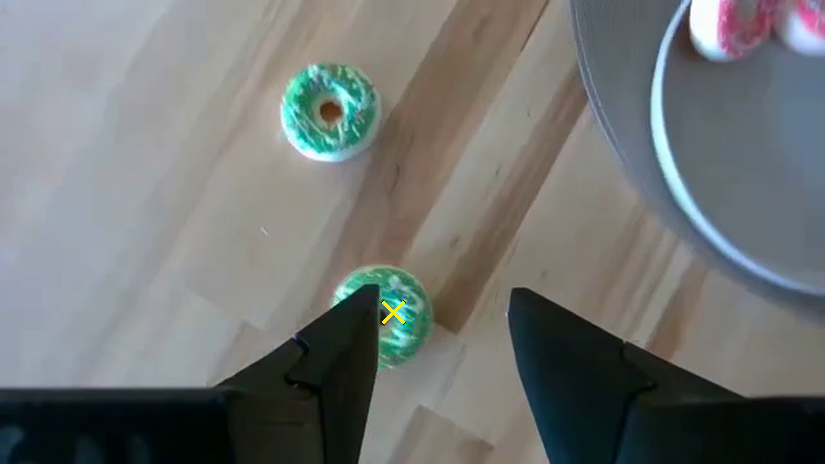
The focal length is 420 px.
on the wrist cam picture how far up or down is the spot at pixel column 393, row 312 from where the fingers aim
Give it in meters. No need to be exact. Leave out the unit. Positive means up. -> -0.05
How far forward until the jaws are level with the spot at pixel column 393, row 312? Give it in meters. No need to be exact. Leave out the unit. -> 0.09
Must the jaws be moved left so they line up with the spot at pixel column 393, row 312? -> Yes
